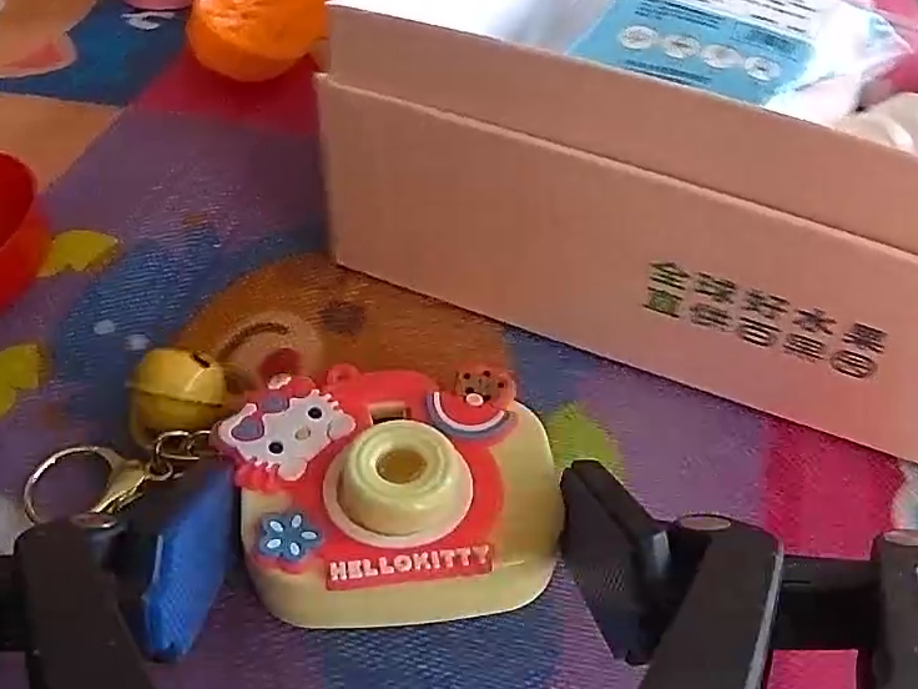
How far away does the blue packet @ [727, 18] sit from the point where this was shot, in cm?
22 cm
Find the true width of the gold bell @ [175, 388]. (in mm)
22 mm
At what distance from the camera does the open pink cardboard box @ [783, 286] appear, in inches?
6 in
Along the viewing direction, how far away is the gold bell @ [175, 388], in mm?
186 mm
